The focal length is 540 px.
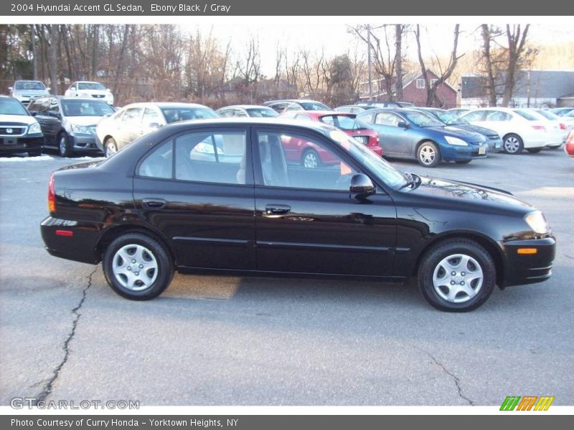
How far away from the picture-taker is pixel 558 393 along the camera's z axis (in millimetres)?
3426

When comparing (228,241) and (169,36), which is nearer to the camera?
(228,241)

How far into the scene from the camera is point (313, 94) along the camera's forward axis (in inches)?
1709

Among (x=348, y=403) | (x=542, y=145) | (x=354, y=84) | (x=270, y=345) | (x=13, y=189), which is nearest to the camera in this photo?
(x=348, y=403)

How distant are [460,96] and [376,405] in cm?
5945

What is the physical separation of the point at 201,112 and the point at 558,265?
359 inches

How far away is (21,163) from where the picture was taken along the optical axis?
13.6 metres

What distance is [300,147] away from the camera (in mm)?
4891

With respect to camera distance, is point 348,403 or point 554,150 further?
point 554,150

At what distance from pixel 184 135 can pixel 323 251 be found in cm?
166

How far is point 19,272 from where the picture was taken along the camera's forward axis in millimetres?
5582

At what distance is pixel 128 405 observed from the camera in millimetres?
3279

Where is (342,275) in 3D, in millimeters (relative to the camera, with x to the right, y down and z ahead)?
(491, 536, 4738)

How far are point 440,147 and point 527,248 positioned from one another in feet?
32.8

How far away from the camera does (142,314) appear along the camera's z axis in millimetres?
4586

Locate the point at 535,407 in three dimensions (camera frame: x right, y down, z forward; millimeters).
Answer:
(1540, 1193, 3320)

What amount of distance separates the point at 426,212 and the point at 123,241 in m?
2.70

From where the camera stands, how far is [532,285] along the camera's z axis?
542 centimetres

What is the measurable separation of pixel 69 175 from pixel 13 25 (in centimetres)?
4189

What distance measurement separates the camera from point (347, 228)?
461 centimetres

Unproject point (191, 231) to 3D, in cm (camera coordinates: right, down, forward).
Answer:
(-85, 15, 477)

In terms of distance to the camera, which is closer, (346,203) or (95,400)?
(95,400)

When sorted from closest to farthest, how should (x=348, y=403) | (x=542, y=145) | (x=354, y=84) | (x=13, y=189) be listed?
(x=348, y=403)
(x=13, y=189)
(x=542, y=145)
(x=354, y=84)
